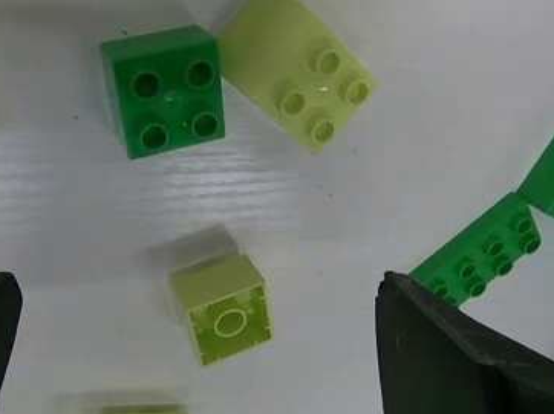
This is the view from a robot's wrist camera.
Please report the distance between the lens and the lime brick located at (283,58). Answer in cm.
18.3 centimetres

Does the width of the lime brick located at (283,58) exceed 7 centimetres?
no

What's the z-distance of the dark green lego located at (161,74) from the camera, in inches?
6.6 inches

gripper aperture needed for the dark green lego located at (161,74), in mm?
33 millimetres

